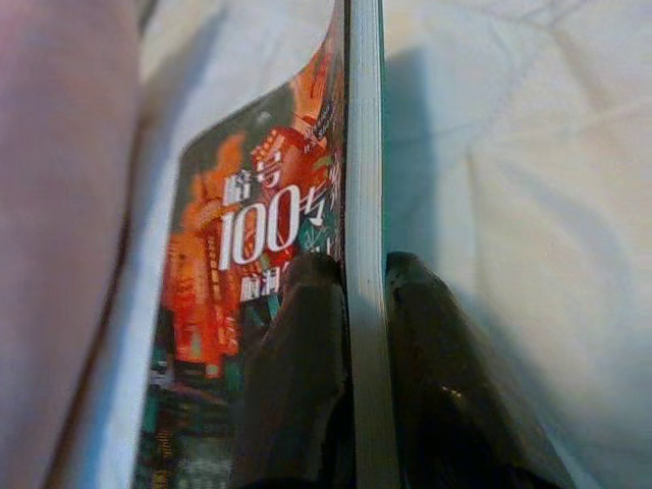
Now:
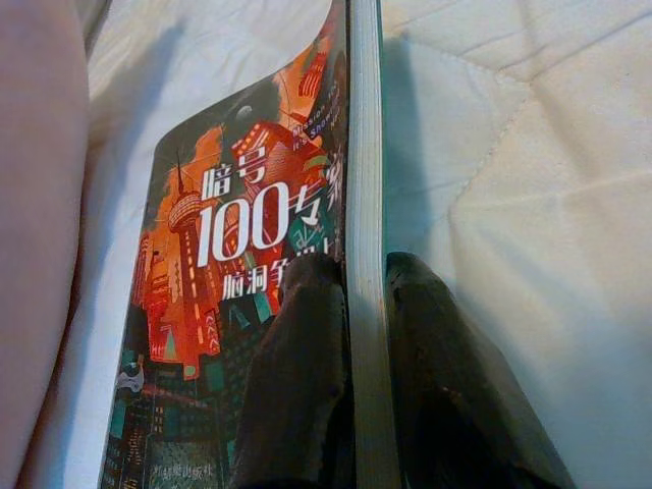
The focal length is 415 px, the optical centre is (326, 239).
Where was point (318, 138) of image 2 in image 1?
moved
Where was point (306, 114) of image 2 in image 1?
moved
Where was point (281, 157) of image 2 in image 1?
moved
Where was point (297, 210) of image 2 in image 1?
moved
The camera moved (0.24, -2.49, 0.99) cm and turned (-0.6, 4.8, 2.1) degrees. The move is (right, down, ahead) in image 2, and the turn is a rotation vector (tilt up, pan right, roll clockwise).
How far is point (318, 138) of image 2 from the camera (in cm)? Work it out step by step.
In image 1: it moved, so can't triangulate
Depth by eye ≈ 13.3 cm
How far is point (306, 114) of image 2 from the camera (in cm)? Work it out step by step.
In image 1: it moved, so can't triangulate
Depth by eye ≈ 14.2 cm
